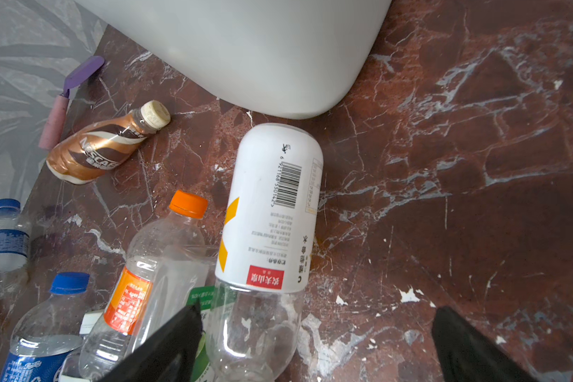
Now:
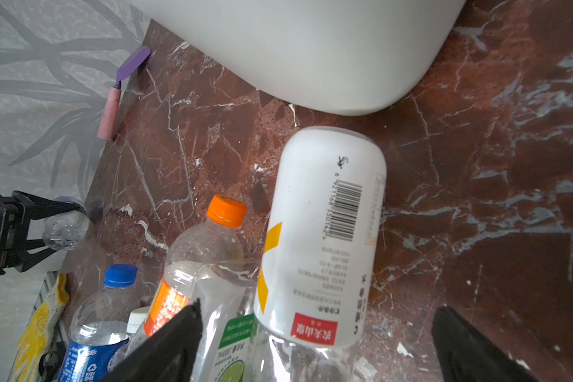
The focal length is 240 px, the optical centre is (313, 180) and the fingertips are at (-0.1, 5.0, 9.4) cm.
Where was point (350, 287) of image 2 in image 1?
[294, 244]
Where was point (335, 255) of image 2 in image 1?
[281, 218]
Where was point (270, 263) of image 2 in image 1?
[229, 231]
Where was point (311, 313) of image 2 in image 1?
[262, 265]
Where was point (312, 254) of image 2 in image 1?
[263, 219]
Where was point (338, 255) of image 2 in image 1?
[283, 218]
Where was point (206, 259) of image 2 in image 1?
[170, 244]
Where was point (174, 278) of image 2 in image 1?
[137, 265]
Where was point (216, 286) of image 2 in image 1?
[181, 263]
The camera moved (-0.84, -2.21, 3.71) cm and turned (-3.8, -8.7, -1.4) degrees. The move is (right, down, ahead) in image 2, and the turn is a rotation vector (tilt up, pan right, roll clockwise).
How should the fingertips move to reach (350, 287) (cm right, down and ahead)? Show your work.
In image 1: (294, 244)
Lens distortion: small
With the camera's turn undone = (294, 244) rotated by (3.8, 8.7, 1.4) degrees = (329, 227)
Disparity in y = 227 - 287 = -60 px
Pixels from centre = 227 - 180 = 47 px
Depth = (focal length * move down - pixels from centre * move ahead) / disparity = (240 * (-2.21) - 47 * 3.71) / (-60) = (-530.4 - 174.37) / (-60) = -704.77 / (-60) = 11.7 cm
Right of the camera: about 1.8 cm
Down from the camera: about 4.9 cm
Offset = (right, down, depth) - fingertips = (1.8, 4.9, 11.7) - (-0.1, 5.0, 9.4) = (1.9, -0.1, 2.3) cm
Would closing now pinch that exact spot? no
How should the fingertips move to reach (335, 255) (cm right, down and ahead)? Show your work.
In image 1: (281, 218)
Lens distortion: small
With the camera's turn undone = (281, 218) rotated by (3.8, 8.7, 1.4) degrees = (317, 201)
Disparity in y = 201 - 255 = -54 px
Pixels from centre = 201 - 180 = 21 px
Depth = (focal length * move down - pixels from centre * move ahead) / disparity = (240 * (-2.21) - 21 * 3.71) / (-54) = (-530.4 - 77.91) / (-54) = -608.31 / (-54) = 11.3 cm
Right of the camera: about 1.1 cm
Down from the camera: about 3.3 cm
Offset = (right, down, depth) - fingertips = (1.1, 3.3, 11.3) - (-0.1, 5.0, 9.4) = (1.2, -1.7, 1.9) cm
Would closing now pinch that exact spot? no
